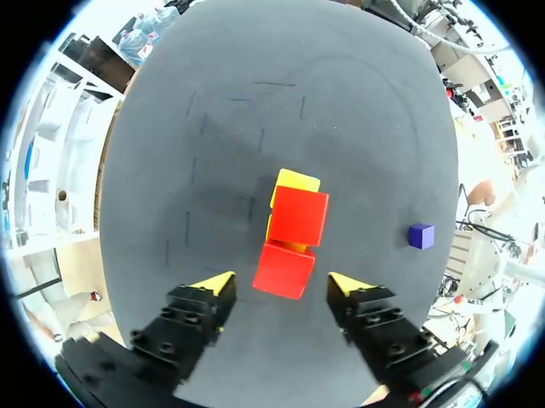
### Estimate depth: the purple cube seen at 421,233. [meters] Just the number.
0.194

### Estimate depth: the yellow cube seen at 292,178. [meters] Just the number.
0.130

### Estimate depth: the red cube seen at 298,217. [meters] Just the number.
0.098

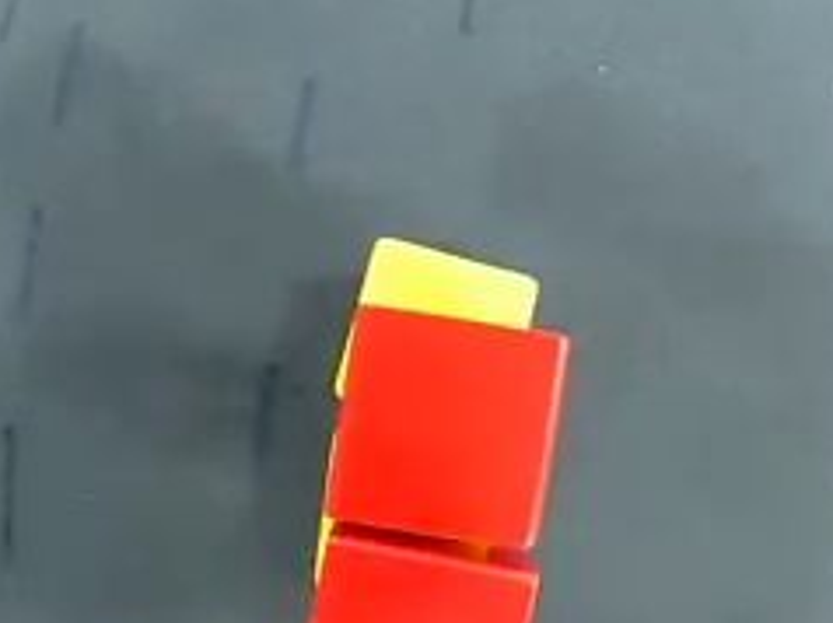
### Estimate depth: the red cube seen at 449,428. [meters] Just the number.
0.099

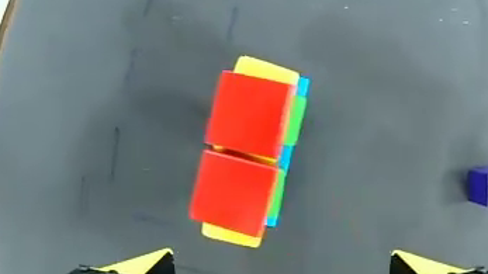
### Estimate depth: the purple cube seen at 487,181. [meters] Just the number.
0.207

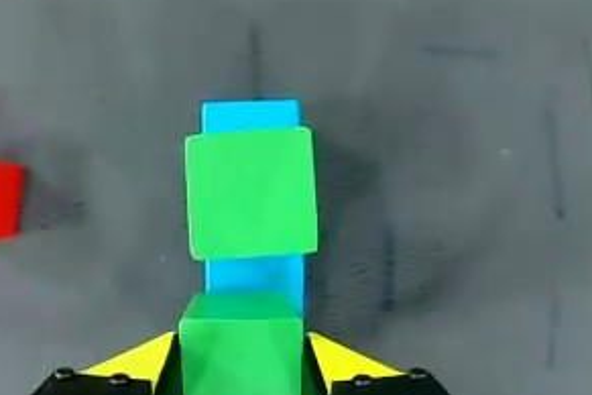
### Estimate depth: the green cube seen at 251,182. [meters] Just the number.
0.098

